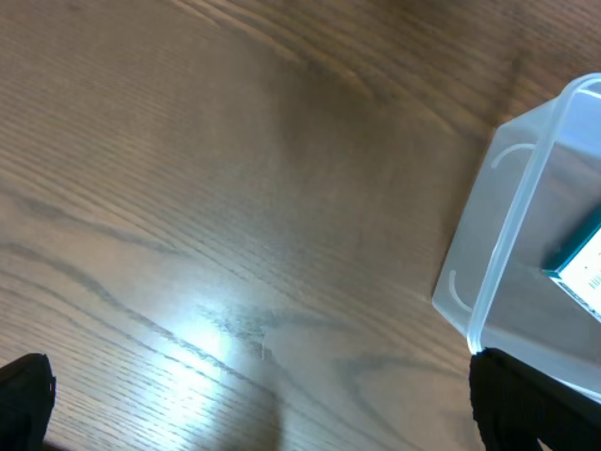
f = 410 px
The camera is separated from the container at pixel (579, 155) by 33 centimetres.
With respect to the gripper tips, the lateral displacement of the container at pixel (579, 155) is 25 centimetres right.
